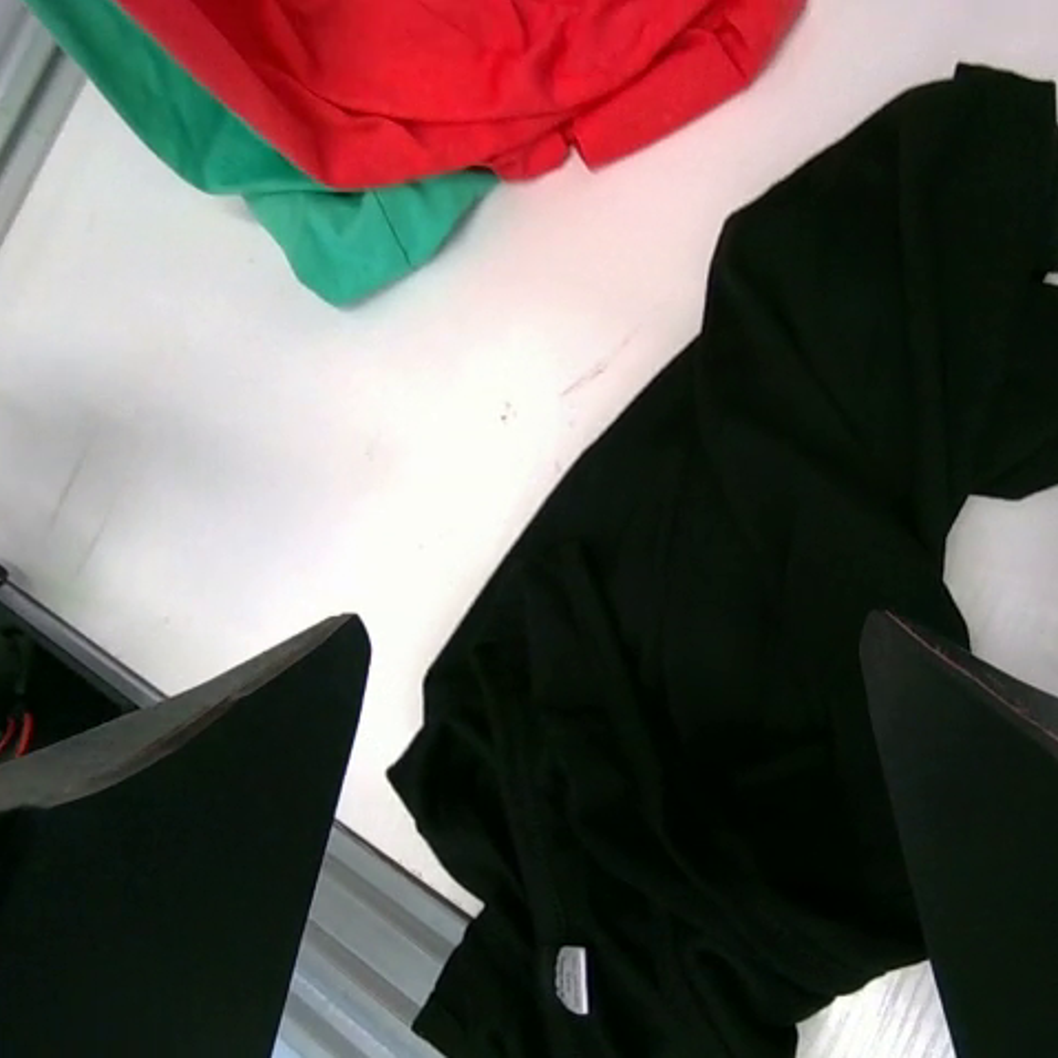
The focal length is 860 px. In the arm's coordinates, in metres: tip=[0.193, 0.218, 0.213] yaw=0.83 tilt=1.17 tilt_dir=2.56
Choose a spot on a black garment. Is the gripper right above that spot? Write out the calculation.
Black garment: at (639, 769)
Going straight down, the gripper lands at: (790, 704)
Error right in the image ≈ -0.053 m
Error up in the image ≈ -0.022 m
Image right, in the arm's axes = (cos(yaw), sin(yaw)) = (cos(0.83), sin(0.83)) = (0.675, 0.738)
Image up, in the arm's axes = (-sin(yaw), cos(yaw)) = (-0.738, 0.675)
Move = error right · image right + error up · image up = -0.053 · (0.675, 0.738) + (-0.022) · (-0.738, 0.675) = (-0.020, -0.054) m
Target = tip + move = (0.193, 0.218) + (-0.020, -0.054) = (0.173, 0.164) m
Distance to move = √((-0.020)² + (-0.054)²) = 0.058 m
Lined up (within 0.02 m)? 0.058 ≥ 0.02, so no
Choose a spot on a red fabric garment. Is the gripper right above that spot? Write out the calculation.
Red fabric garment: at (378, 91)
Going straight down, the gripper lands at: (790, 704)
Error right in the image ≈ -0.167 m
Error up in the image ≈ 0.281 m
Image right, in the arm's axes = (cos(yaw), sin(yaw)) = (cos(0.83), sin(0.83)) = (0.675, 0.738)
Image up, in the arm's axes = (-sin(yaw), cos(yaw)) = (-0.738, 0.675)
Move = error right · image right + error up · image up = -0.167 · (0.675, 0.738) + 0.281 · (-0.738, 0.675) = (-0.320, 0.066) m
Target = tip + move = (0.193, 0.218) + (-0.320, 0.066) = (-0.127, 0.284) m
Distance to move = √((-0.320)² + 0.066²) = 0.327 m
Lined up (within 0.02 m)? 0.327 ≥ 0.02, so no
